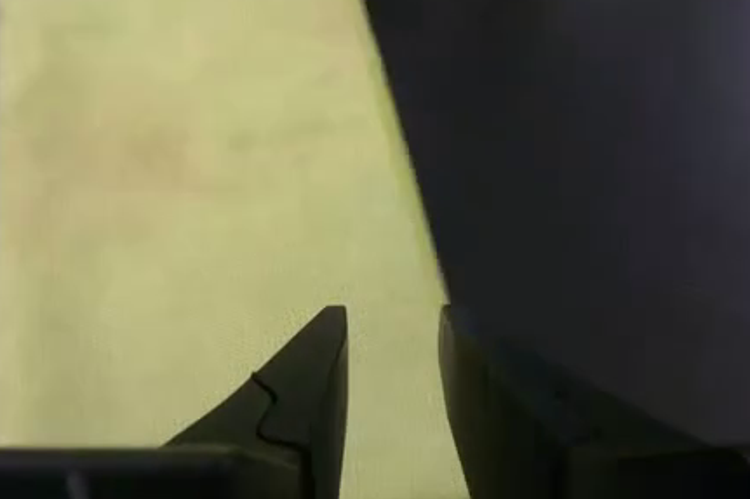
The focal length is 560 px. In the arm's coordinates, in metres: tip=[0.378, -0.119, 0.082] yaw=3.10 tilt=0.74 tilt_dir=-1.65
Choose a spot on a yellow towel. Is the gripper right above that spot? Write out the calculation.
Yellow towel: pixel (206, 207)
Spot straight below the gripper: (365, 390)
Offset right in the image ≈ -0.059 m
Offset up in the image ≈ 0.067 m
Image right, in the arm's axes = (cos(yaw), sin(yaw)) = (cos(3.10), sin(3.10)) = (-0.999, 0.042)
Image up, in the arm's axes = (-sin(yaw), cos(yaw)) = (-0.042, -0.999)
Move = offset right × image right + offset up × image up = -0.059 × (-0.999, 0.042) + 0.067 × (-0.042, -0.999) = (0.056, -0.069) m
Target = tip + move = (0.378, -0.119) + (0.056, -0.069) = (0.434, -0.188) m
Distance to move = √(0.056² + (-0.069)²) = 0.089 m
Lined up (within 0.02 m)? 0.089 ≥ 0.02, so no
